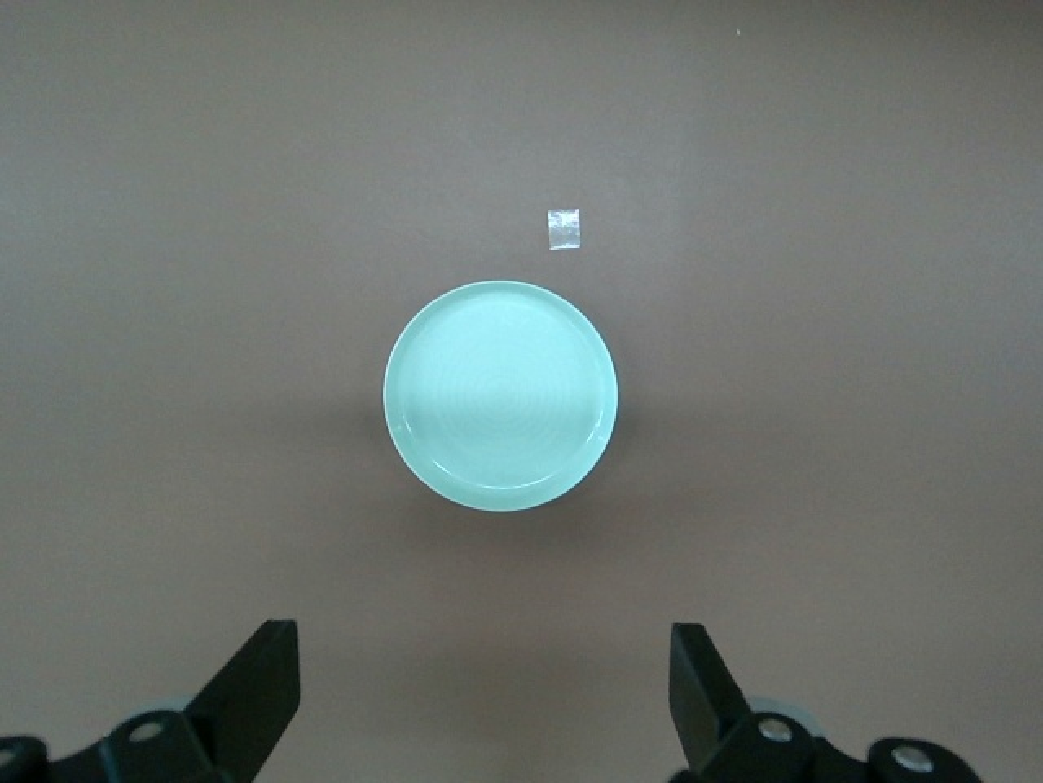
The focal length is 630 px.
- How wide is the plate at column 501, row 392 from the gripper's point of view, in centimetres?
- 18.4 centimetres
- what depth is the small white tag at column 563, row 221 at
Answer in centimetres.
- 49.2 centimetres
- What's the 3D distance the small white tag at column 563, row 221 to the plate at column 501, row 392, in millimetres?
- 143 millimetres
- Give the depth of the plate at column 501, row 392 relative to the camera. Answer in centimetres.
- 51.0 centimetres
